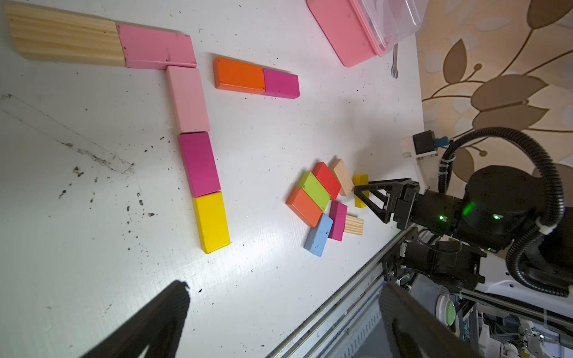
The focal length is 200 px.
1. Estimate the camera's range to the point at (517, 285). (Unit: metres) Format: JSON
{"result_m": 0.345}
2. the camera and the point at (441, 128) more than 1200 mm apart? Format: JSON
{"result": false}
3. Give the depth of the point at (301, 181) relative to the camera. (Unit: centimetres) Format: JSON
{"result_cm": 30.5}
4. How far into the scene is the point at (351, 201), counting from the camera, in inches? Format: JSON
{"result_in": 15.3}
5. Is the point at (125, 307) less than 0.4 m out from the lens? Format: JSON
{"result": true}
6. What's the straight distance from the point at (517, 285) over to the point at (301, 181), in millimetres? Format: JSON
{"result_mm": 415}
